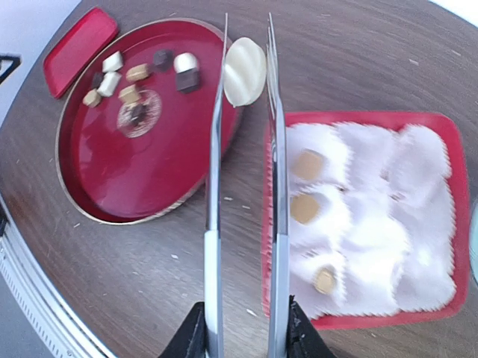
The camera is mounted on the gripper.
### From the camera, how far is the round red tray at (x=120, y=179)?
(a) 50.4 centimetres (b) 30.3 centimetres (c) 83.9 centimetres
(b) 30.3 centimetres

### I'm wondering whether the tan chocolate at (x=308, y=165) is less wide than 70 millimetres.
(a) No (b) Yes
(b) Yes

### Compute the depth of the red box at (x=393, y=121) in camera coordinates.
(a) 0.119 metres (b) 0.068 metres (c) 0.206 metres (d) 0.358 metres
(c) 0.206 metres

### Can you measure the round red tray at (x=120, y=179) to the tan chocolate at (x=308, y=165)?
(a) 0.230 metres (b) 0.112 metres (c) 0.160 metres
(a) 0.230 metres

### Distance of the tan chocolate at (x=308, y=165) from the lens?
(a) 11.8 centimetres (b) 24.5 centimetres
(b) 24.5 centimetres

